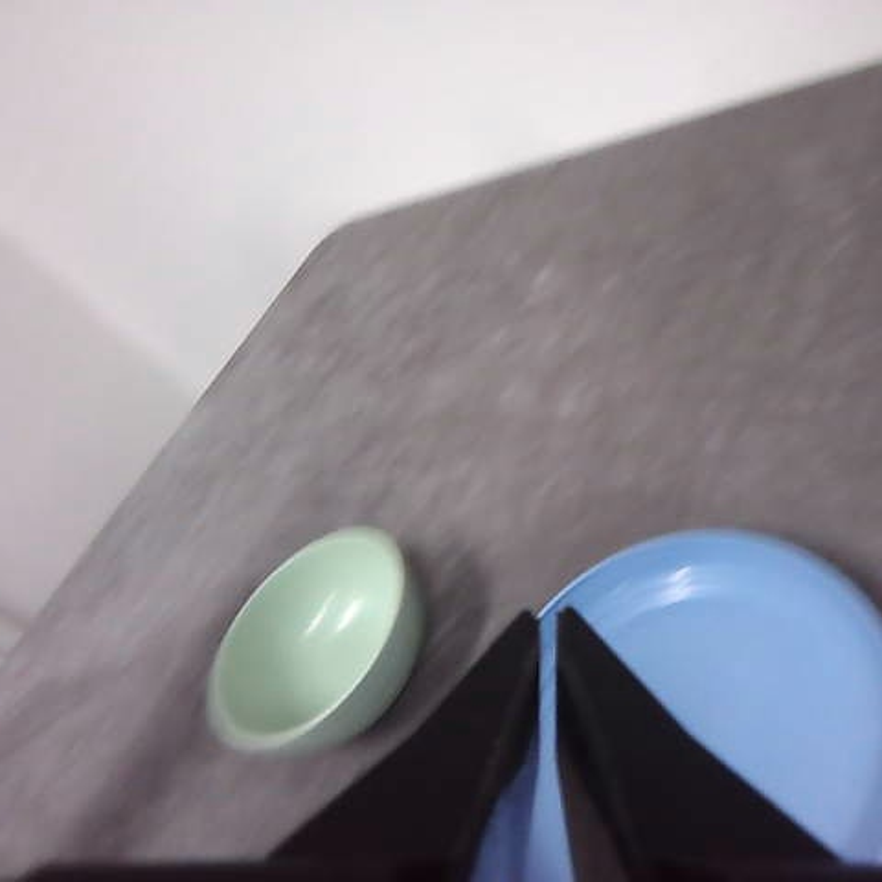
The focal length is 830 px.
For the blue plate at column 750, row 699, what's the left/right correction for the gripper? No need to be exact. Right: 9 cm
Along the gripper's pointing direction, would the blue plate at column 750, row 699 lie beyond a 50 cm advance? No
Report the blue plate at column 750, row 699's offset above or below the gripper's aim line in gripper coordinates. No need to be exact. Down: 17 cm
